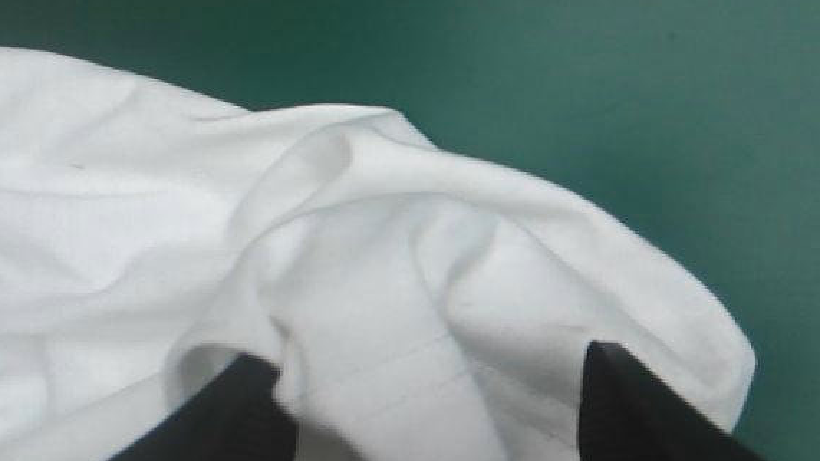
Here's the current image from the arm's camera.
Q1. The fabric at pixel 165,229 on the left side of the tool?
A1. yes

Q2. What is the forward (approach-axis) distance from the jaw tips to the fabric at pixel 165,229 in inches? Digits only.
A2. 2.4

